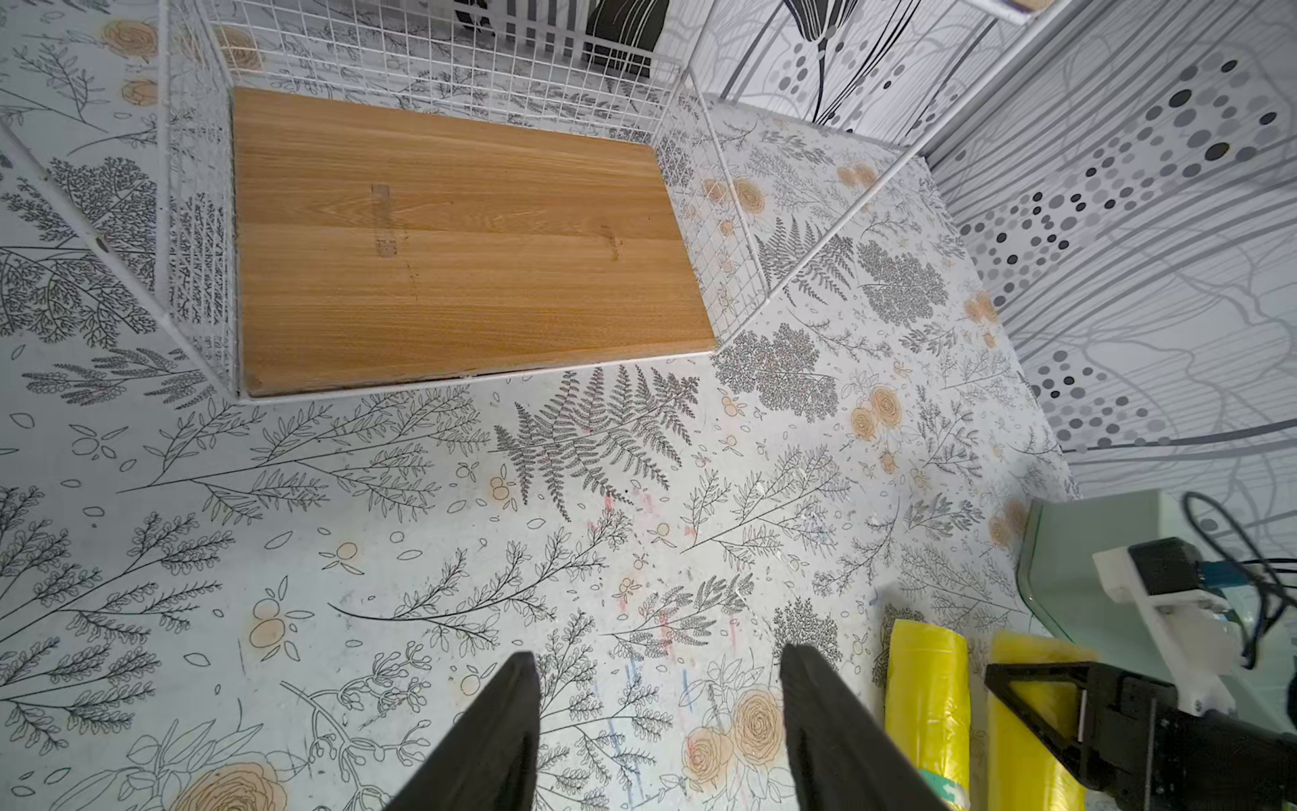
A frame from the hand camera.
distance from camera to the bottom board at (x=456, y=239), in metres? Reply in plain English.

The bottom board at (x=456, y=239) lies at roughly 0.300 metres from the camera.

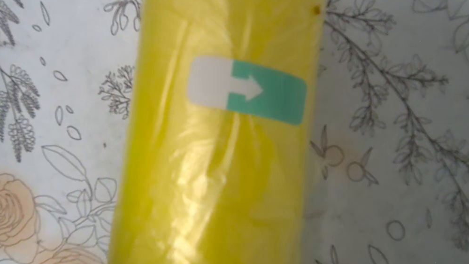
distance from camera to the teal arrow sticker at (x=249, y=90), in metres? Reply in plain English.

The teal arrow sticker at (x=249, y=90) lies at roughly 0.067 metres from the camera.

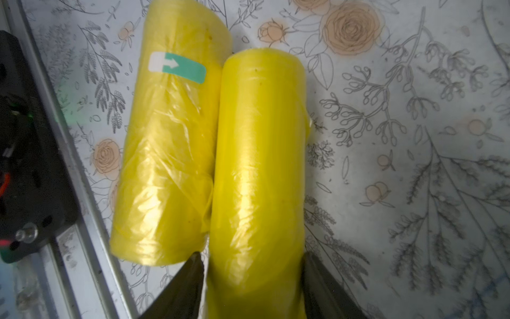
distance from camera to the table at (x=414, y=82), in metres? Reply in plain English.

The table at (x=414, y=82) lies at roughly 0.115 metres from the camera.

